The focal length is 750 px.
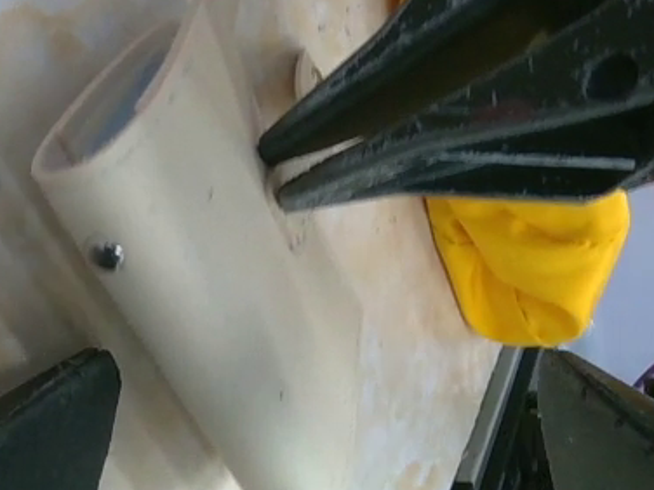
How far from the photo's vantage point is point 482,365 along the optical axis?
40.9 cm

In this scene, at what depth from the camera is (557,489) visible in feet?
0.432

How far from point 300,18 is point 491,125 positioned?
0.377 feet

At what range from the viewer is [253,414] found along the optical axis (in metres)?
0.151

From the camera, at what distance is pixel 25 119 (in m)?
0.139

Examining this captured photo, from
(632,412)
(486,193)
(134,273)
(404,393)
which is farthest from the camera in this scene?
(404,393)

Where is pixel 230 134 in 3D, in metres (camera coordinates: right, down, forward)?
(-0.020, -0.023, 0.156)

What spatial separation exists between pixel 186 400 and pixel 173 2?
95 millimetres

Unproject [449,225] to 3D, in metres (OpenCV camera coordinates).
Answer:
(0.053, -0.008, 0.326)

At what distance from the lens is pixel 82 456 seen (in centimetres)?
12.7

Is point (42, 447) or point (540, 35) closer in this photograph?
point (42, 447)

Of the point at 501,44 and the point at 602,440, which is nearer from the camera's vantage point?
the point at 602,440

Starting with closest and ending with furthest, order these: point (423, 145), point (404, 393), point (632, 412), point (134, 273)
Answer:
1. point (632, 412)
2. point (134, 273)
3. point (423, 145)
4. point (404, 393)

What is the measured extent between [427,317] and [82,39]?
0.214 meters

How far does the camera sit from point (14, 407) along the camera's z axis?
10.6 cm

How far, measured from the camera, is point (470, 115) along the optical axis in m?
0.142

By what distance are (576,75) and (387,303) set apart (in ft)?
0.562

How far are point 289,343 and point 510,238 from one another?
16.0cm

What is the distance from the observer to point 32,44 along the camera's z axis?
0.465ft

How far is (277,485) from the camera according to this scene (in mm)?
159

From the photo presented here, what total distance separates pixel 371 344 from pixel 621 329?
1.829ft

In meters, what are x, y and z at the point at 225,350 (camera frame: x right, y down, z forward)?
(-0.019, 0.020, 0.143)

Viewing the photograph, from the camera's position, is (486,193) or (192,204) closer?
(192,204)
